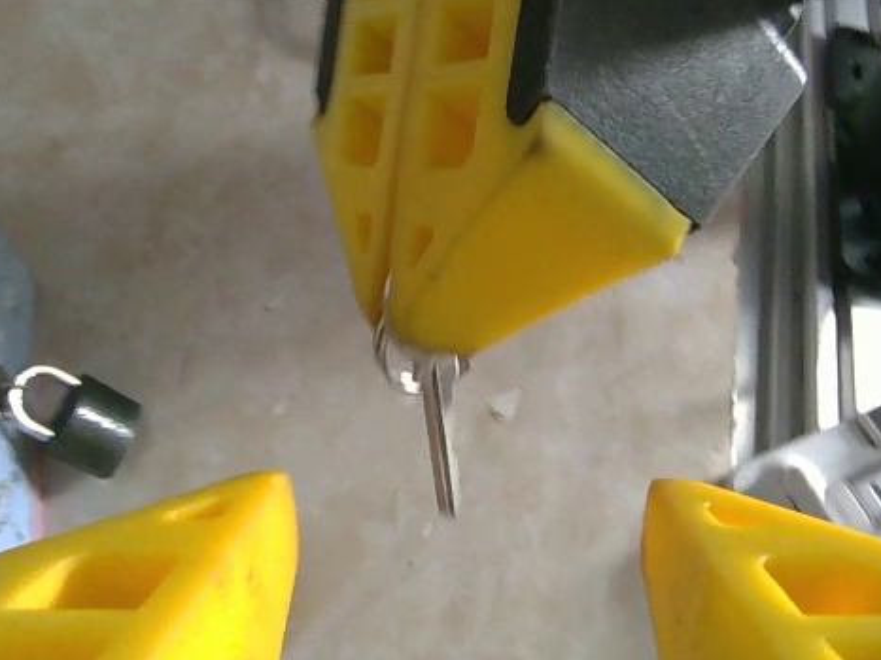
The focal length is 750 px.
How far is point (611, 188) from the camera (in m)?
0.09
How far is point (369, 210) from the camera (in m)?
0.10
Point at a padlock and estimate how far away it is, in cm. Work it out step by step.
Position in the image: (91, 432)
Edges: (10, 385), (129, 445)
Span in the image = √((129 - 10)² + (445 - 385)²) = 133 px
Actual span ≈ 4.8 cm
Depth = focal length × actual span / span in the image = 750 × 4.8 / 133 = 27.1 cm
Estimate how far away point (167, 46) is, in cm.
43.3
